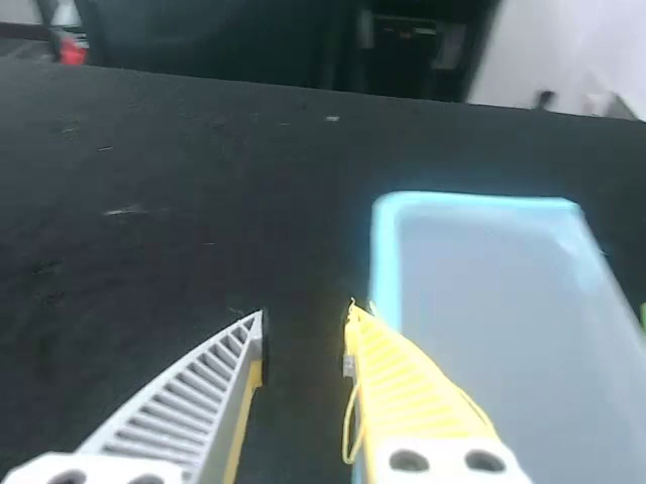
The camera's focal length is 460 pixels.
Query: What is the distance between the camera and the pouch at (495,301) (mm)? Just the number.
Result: 257
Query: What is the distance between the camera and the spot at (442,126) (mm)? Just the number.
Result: 391
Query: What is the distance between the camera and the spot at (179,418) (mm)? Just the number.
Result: 90
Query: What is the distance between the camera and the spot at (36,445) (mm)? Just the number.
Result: 197
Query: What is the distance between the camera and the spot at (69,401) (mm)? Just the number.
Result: 210
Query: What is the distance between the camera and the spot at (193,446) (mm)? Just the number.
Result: 84
